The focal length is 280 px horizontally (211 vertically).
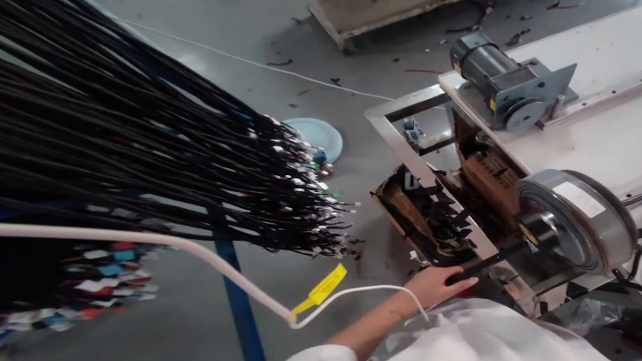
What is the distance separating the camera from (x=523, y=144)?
1.641 feet

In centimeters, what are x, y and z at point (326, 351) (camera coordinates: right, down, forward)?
(-0.7, 25.9, 33.6)

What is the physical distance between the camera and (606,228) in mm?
217

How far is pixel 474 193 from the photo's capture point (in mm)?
944

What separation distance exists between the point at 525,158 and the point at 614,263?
0.335 m

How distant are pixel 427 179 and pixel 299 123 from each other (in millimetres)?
1614

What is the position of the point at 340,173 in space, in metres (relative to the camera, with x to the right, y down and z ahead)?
(0.092, -0.059, 1.828)

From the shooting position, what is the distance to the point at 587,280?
326 mm

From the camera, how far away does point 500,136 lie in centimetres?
52.8

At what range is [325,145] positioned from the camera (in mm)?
1903

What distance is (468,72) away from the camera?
21.68 inches

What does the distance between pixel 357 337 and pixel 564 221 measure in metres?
0.342

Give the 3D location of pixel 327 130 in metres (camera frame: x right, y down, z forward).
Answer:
(0.043, -0.375, 1.935)

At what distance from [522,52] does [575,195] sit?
0.588m

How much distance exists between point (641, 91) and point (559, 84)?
0.212m

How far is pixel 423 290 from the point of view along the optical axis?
392mm

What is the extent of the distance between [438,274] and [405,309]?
0.088 metres

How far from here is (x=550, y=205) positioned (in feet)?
0.936
